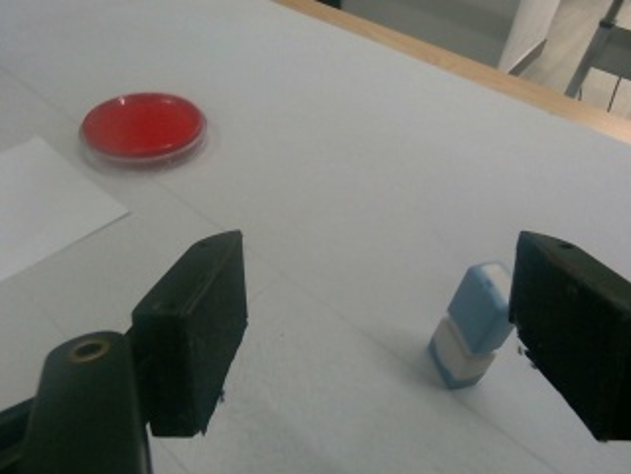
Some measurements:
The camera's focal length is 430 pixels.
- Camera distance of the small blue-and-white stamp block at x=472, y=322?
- 6.3 inches
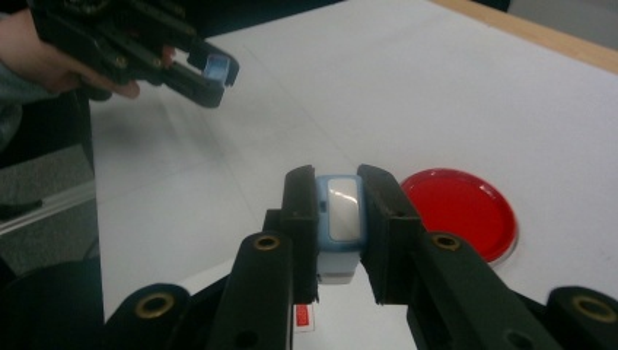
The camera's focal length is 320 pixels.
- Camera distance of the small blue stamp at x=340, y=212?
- 3.5 inches
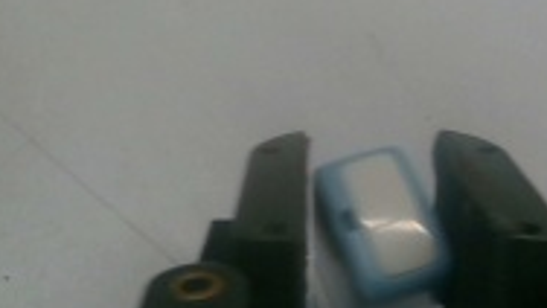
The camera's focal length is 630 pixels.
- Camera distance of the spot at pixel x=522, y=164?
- 6.4 inches
